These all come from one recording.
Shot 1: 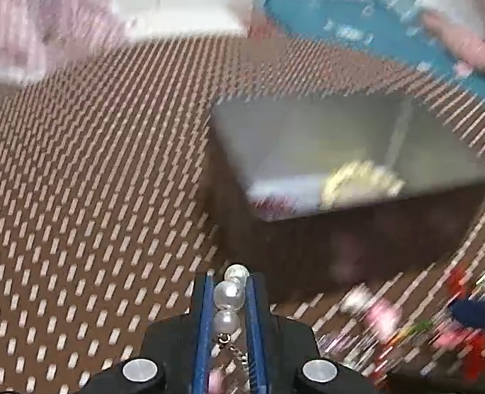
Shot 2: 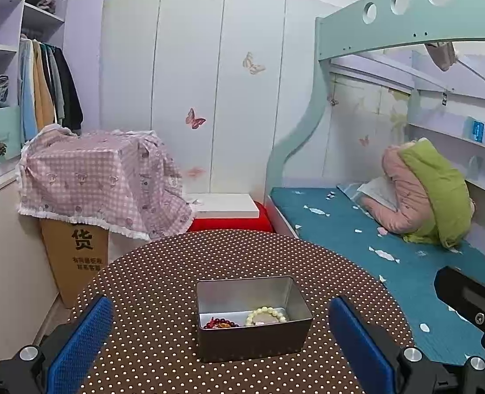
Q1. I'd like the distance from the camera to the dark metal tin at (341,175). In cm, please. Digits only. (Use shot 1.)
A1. 19.7

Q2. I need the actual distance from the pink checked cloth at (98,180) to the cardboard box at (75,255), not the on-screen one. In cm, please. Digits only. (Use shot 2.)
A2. 40.1

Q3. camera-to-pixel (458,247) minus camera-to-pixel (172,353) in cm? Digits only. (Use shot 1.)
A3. 16.2

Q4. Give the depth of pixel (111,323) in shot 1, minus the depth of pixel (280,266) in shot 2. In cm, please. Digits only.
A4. -33.2

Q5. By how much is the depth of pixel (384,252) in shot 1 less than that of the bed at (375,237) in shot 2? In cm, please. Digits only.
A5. 109.3

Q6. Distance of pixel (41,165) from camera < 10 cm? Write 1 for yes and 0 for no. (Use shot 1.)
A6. 0

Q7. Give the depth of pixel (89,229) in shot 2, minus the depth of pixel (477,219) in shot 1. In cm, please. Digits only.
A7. 73.8

